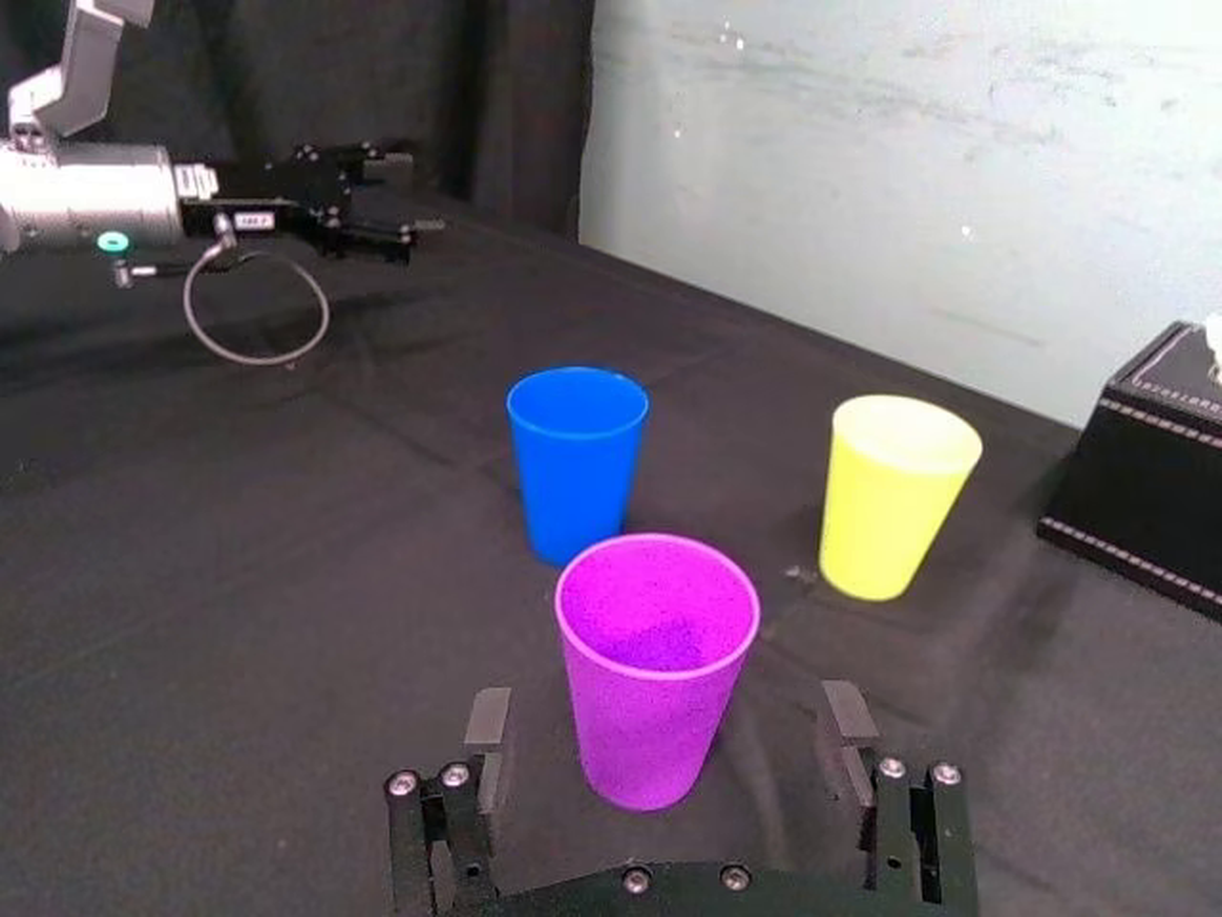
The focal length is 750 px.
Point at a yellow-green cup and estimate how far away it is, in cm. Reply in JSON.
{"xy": [900, 493], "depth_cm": 31.5}
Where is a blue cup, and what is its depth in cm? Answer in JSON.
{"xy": [575, 459], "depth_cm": 32.1}
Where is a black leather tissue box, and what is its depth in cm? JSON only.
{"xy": [1156, 478], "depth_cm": 35.6}
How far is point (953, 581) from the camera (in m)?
0.374
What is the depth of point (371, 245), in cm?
45.8
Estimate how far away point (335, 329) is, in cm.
57.9
